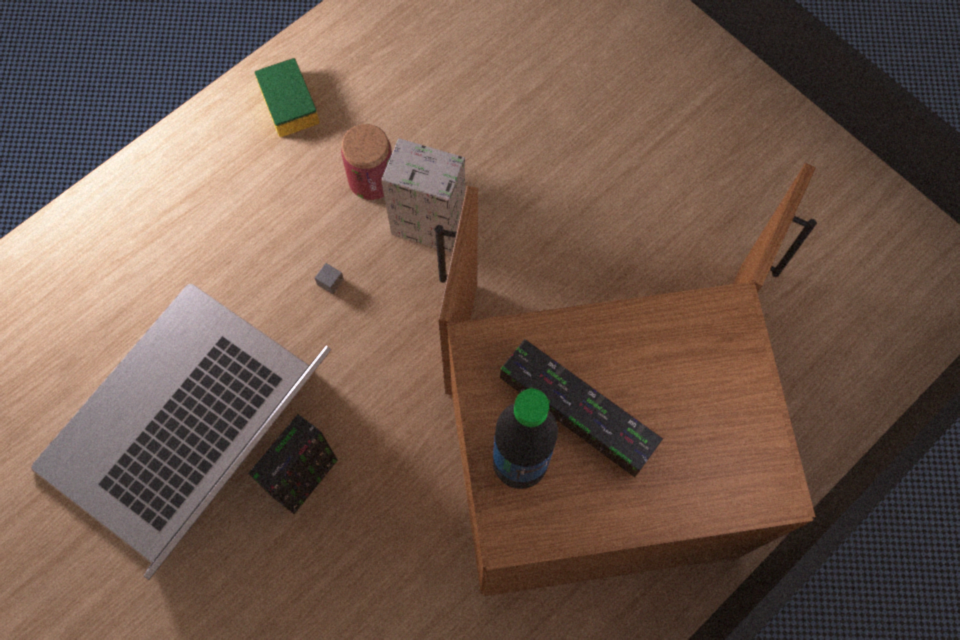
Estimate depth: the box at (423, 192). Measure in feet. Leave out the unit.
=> 5
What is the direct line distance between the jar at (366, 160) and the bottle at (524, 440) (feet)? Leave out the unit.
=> 2
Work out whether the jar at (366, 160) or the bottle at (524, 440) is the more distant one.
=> jar
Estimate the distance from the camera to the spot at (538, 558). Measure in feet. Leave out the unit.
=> 4
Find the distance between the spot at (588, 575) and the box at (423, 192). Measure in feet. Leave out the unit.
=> 2
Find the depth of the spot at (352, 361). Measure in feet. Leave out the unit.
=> 5
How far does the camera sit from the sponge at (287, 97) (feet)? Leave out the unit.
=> 5
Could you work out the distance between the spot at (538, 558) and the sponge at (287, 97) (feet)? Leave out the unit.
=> 3
